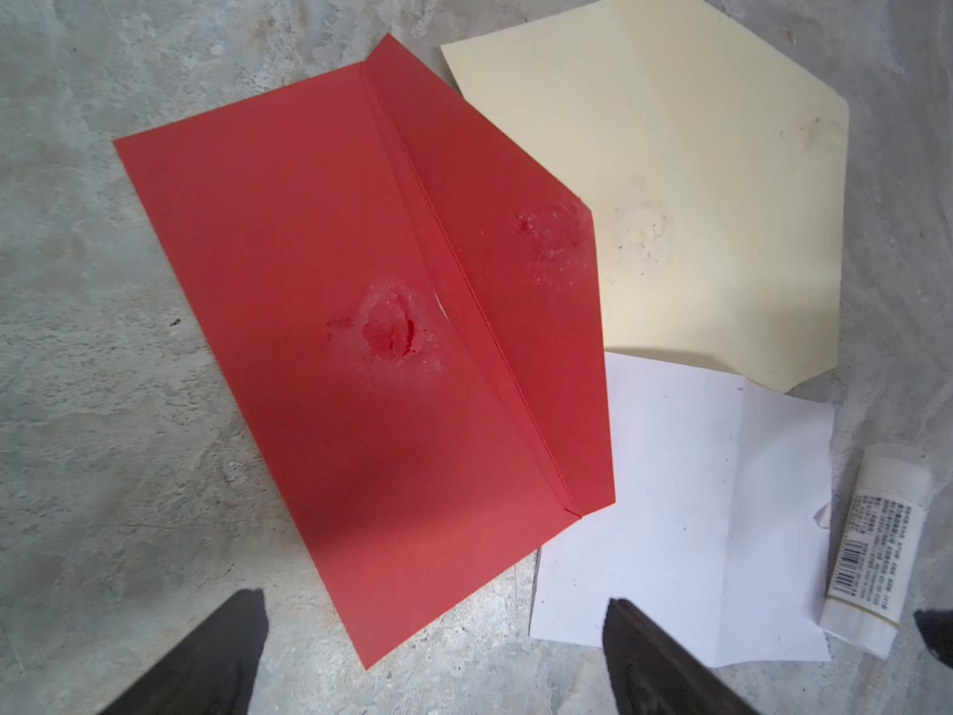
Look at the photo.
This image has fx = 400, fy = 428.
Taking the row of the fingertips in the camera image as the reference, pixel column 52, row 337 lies above it.
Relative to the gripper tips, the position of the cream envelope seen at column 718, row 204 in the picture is higher.
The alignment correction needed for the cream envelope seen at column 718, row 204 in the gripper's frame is 16 centimetres to the right and 7 centimetres up.
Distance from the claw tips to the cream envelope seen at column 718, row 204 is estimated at 24 centimetres.
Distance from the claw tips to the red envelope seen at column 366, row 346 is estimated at 10 centimetres.
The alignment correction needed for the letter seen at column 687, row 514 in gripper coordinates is 12 centimetres to the right and 5 centimetres down.
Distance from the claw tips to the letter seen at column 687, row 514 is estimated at 16 centimetres.
